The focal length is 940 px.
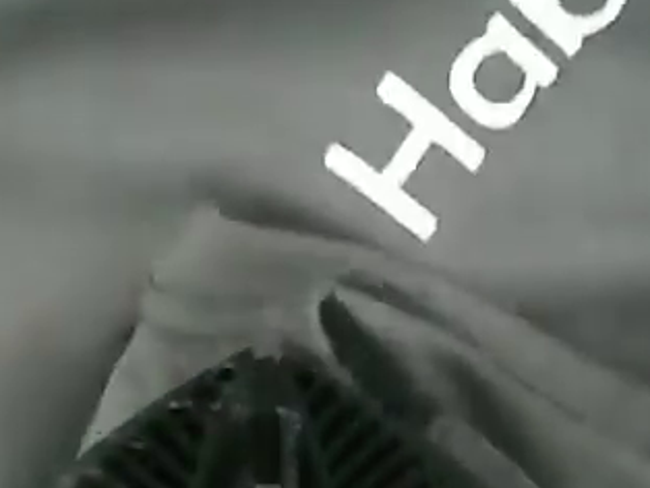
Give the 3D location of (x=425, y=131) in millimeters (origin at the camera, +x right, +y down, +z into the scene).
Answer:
(15, -17, 144)

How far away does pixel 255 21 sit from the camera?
138mm

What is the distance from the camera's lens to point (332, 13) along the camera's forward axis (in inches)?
5.45

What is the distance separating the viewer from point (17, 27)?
136mm

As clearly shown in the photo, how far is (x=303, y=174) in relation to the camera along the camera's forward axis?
0.476 ft

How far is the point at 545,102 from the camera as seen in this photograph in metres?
0.14

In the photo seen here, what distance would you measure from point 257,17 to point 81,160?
0.03m

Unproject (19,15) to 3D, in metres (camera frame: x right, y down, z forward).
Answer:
(-0.043, -0.032, 0.135)

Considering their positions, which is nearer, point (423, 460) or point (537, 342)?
point (423, 460)

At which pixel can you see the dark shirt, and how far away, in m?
(559, 207), 0.149 m

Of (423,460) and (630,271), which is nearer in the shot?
(423,460)

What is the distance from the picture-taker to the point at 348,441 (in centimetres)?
11.6

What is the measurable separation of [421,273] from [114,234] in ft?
0.16

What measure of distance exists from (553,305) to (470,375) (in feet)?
0.06

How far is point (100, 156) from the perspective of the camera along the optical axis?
0.466 feet

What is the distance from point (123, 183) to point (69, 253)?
0.046ft

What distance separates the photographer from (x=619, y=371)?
0.16 metres
